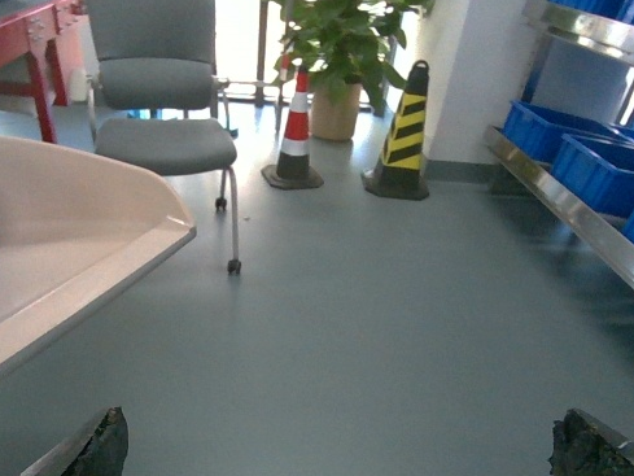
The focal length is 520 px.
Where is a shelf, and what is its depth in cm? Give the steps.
Position in the image: (591, 236)
Endpoints: (586, 243), (608, 220)
Apparent size = sqrt((608 - 586)^2 + (243 - 220)^2) = 32 px
Actual size ≈ 10.0 cm
Distance = focal length * actual size / apparent size = 520 * 10.0 / 32 = 162.5 cm
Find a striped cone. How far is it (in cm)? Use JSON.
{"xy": [403, 118], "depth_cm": 238.2}
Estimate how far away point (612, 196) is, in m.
1.749
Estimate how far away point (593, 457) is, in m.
0.085
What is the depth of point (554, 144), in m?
2.072
